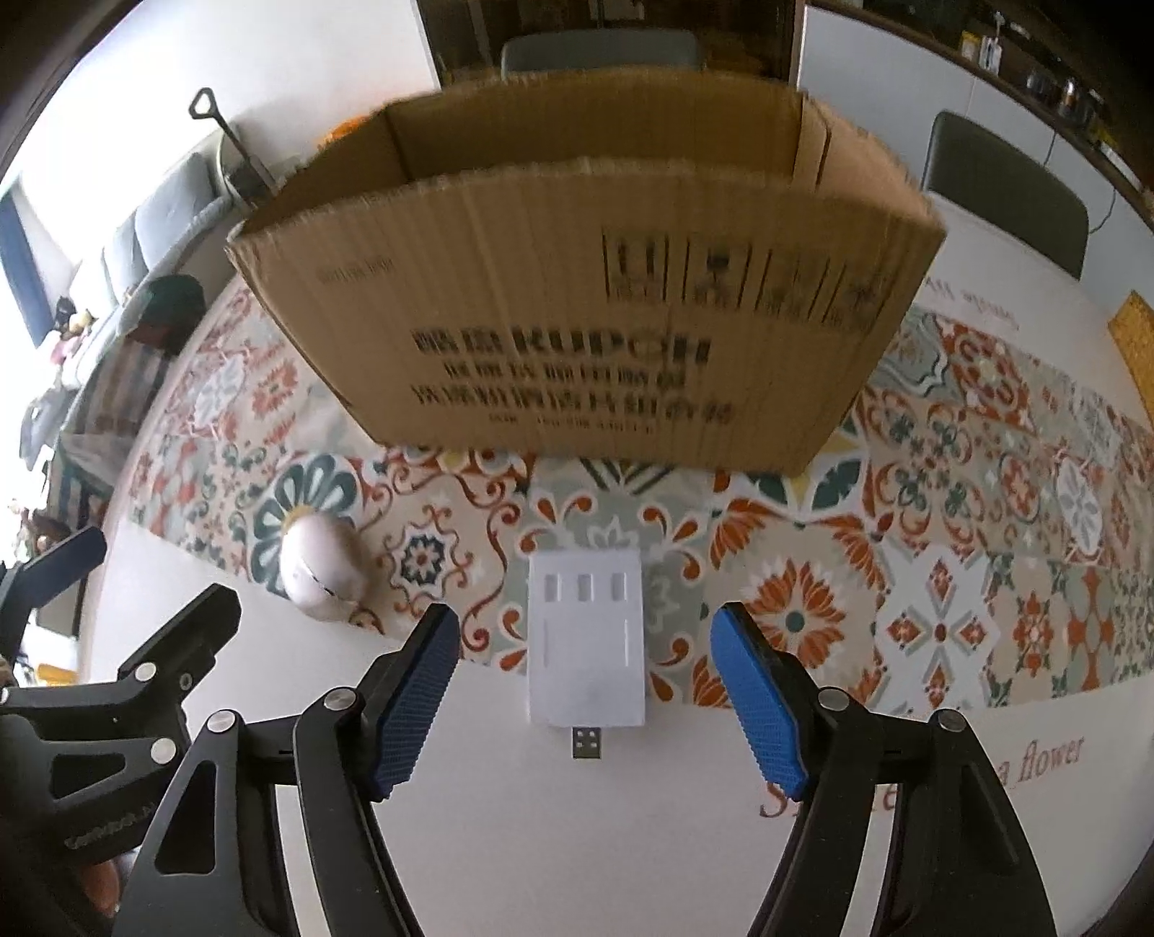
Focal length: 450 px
In the real world, how wide is the white ridged plug block at (586,632)? Answer in a sentence.
It's about 47 mm across.
Which of the box at (650,264) and the floral patterned runner at (959,551) is the camera farther from? Answer in a sentence.
The farther one is the floral patterned runner.
What depth would a depth sensor at the camera report for the white ridged plug block at (586,632)? Answer in a sentence.
I'd estimate 174 mm.
